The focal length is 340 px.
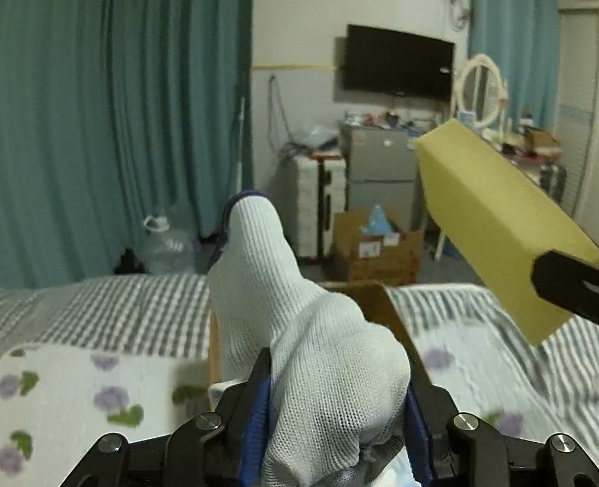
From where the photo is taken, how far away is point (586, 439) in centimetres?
23.4

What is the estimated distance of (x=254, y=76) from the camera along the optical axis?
1889 millimetres

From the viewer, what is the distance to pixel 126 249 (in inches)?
81.41

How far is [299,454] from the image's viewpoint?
0.251ft

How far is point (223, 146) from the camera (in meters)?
2.08

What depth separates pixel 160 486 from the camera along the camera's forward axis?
0.06m

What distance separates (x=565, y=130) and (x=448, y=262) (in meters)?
1.47

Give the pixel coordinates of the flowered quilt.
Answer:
(59,414)

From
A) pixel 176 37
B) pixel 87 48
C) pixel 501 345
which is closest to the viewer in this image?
pixel 501 345

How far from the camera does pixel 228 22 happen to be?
174.8 centimetres

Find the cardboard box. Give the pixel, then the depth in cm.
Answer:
[381, 302], 42.3 cm

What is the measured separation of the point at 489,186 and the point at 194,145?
2137 millimetres

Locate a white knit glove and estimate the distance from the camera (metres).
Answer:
(321, 370), 0.090 metres

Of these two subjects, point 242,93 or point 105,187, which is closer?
point 105,187

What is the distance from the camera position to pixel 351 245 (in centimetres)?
169.3

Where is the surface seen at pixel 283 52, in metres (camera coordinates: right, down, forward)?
(-0.121, -1.176, 1.835)

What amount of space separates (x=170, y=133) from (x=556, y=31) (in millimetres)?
2937

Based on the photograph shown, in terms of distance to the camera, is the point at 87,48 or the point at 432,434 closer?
the point at 432,434

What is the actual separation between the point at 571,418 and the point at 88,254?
1966 mm

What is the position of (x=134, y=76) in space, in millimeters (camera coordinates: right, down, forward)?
(-1067, -1073, 1779)
